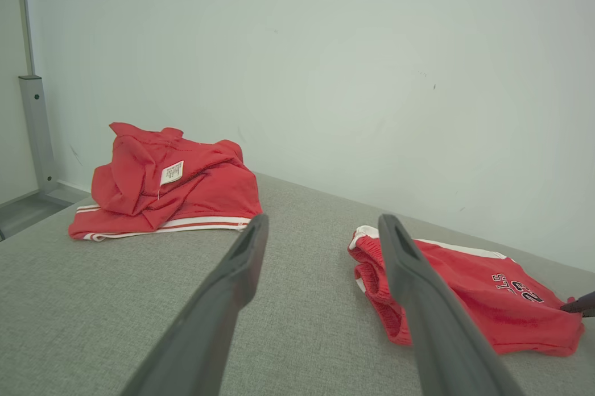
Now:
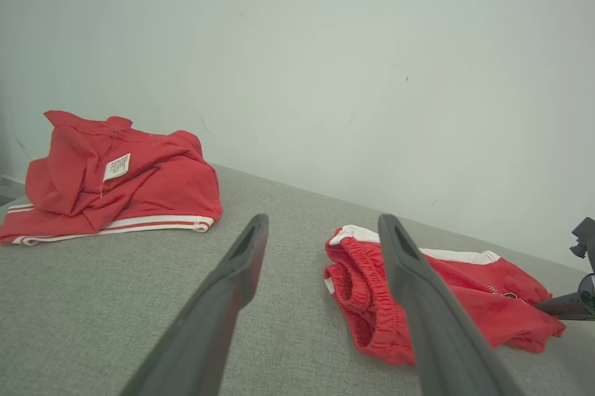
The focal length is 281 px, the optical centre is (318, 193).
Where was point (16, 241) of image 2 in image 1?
[86, 237]
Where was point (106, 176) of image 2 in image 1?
[162, 181]
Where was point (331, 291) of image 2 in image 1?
[362, 289]
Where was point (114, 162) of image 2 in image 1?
[169, 168]
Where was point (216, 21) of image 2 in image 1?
[252, 36]
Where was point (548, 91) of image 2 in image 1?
[583, 96]
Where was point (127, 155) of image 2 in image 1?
[181, 163]
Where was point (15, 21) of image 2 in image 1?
[72, 40]
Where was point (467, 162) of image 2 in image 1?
[498, 168]
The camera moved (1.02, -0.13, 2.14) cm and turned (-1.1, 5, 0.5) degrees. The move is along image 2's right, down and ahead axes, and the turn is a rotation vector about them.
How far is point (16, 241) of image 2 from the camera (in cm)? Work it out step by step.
In image 1: (86, 237)
Lens distortion: too large to triangulate
Depth ≈ 23.1 cm
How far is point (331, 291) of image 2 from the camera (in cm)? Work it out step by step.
In image 1: (362, 289)
Lens distortion: small
Without the rotation = (362, 289) rotated by (1.1, -5, -0.5) degrees = (338, 282)
Disparity in y = 282 - 291 = -9 px, too small to triangulate
Depth ≈ 27.1 cm
